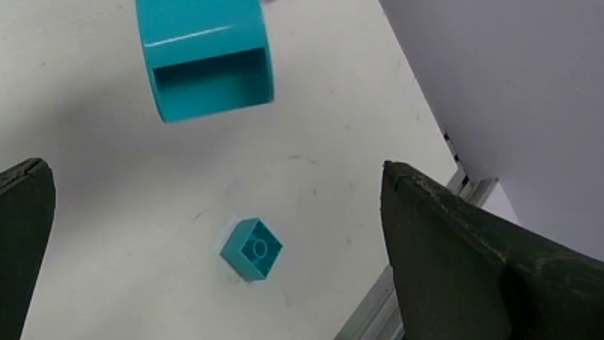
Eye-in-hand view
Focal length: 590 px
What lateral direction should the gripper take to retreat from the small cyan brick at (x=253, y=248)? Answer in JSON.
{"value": "left"}
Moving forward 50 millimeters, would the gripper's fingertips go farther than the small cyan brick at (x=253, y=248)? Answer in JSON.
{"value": false}
